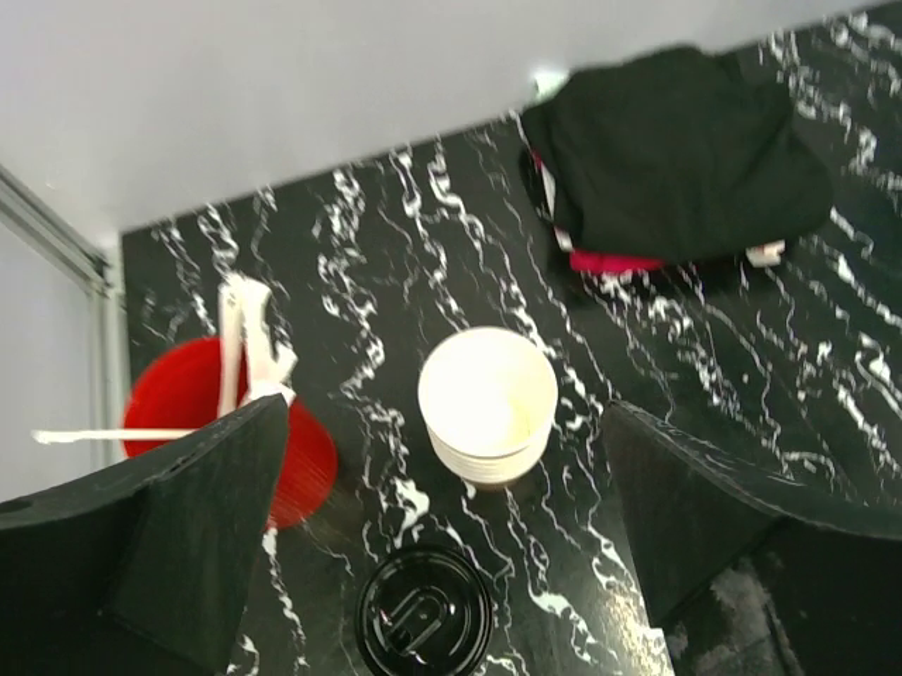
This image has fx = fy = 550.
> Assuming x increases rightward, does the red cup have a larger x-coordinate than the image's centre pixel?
no
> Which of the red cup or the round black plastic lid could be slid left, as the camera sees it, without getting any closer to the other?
the red cup
